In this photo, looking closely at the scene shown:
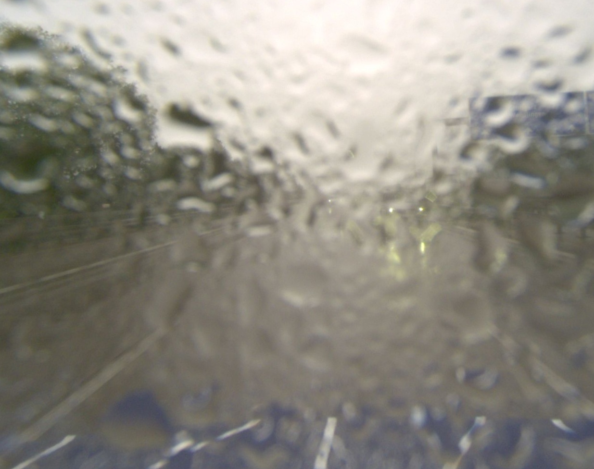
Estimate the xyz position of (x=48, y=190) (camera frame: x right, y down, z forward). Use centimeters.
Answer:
(-1825, -344, 3426)

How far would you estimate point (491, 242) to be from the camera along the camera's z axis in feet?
43.7

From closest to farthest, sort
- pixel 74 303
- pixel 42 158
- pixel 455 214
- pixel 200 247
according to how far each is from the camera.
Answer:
1. pixel 74 303
2. pixel 200 247
3. pixel 455 214
4. pixel 42 158

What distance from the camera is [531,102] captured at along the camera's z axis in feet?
115

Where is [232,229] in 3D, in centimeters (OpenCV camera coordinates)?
(-317, -32, 2310)

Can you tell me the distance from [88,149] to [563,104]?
41891 mm

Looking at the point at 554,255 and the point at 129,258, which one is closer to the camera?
the point at 554,255

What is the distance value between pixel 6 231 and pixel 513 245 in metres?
15.6

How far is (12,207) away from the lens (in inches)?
1265

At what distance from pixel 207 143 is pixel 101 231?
59.9 metres

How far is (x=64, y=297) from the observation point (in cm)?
828

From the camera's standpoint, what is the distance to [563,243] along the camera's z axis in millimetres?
11735

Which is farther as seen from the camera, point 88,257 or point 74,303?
point 88,257

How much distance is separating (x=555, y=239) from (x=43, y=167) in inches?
1349

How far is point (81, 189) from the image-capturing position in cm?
4123

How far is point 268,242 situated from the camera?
15.9m

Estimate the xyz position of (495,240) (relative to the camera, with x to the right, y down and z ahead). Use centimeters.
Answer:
(656, 18, 1383)

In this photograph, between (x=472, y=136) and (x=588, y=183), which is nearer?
(x=472, y=136)

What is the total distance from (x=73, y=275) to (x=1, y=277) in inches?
63.6

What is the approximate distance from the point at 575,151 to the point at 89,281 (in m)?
83.9

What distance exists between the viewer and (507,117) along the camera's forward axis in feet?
116

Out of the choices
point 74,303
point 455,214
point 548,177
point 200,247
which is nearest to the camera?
point 74,303

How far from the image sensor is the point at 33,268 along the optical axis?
39.9ft
